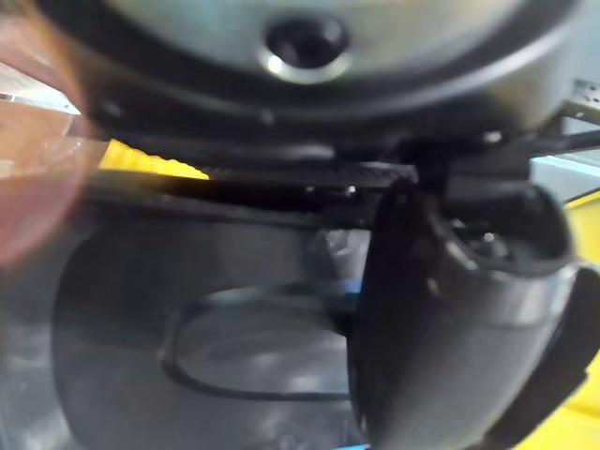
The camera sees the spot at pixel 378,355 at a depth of 7 cm.
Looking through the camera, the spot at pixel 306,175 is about 7 cm away.
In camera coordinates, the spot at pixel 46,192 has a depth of 8 cm.
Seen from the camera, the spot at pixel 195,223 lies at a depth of 9 cm.
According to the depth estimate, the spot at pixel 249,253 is 9 cm from the camera.
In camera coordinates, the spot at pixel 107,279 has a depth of 9 cm.
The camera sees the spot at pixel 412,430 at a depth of 7 cm.
